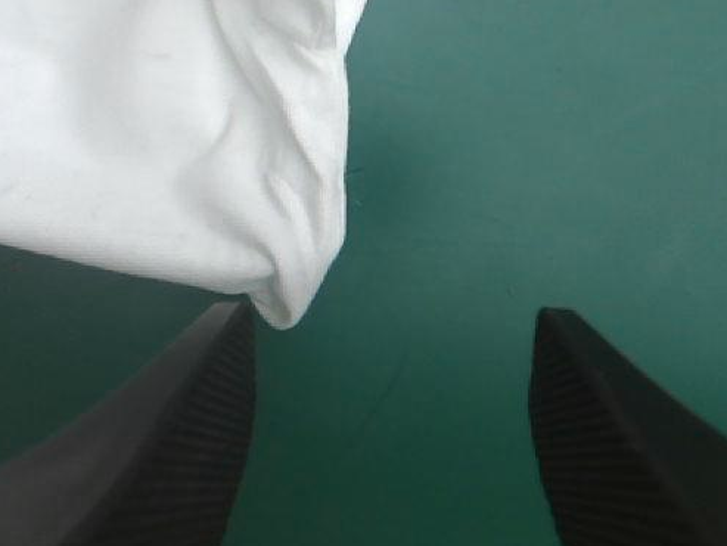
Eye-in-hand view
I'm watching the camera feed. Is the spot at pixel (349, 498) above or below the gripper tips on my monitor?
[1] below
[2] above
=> [1]
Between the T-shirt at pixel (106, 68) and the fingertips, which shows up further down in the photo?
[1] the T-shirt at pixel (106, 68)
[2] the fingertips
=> [2]
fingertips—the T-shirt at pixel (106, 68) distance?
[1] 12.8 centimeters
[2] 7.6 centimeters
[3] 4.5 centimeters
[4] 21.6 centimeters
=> [1]
